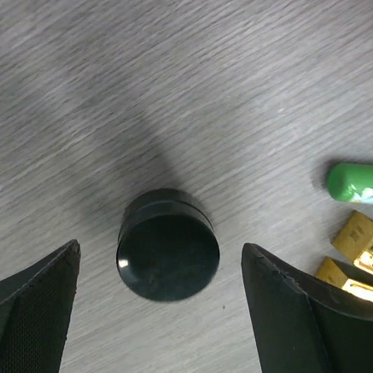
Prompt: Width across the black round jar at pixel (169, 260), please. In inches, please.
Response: About 1.7 in.

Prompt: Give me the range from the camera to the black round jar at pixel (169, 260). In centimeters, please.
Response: About 14.3 cm.

